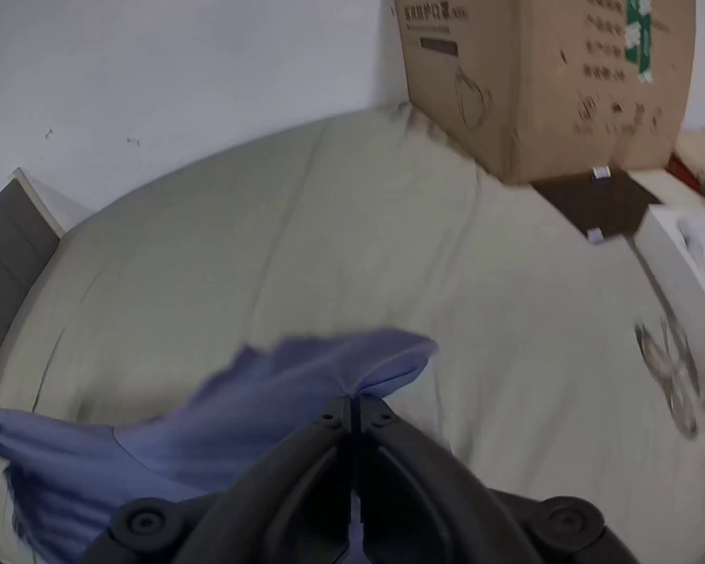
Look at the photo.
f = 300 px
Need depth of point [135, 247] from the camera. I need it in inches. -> 22.3
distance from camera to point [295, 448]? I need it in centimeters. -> 7.7
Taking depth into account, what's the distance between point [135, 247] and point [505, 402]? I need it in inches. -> 29.2
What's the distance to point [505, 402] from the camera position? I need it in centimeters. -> 23.7
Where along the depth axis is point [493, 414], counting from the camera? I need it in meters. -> 0.233
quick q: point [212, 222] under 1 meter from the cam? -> yep
